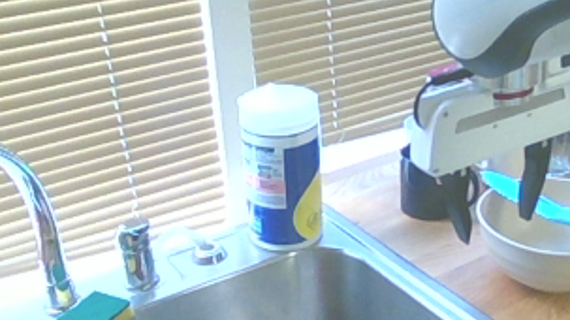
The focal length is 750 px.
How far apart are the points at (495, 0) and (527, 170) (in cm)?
30.8
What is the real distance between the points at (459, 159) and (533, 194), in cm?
12.9
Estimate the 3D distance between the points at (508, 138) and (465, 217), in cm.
9.2
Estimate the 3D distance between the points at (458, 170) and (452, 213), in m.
0.061
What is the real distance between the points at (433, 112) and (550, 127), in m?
0.153
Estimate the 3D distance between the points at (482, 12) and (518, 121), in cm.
22.7
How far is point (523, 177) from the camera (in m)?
0.799
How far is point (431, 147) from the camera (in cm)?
69.6
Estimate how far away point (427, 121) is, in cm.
68.9
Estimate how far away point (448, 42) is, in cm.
57.4
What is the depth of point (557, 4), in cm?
49.2
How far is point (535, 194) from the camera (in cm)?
79.7
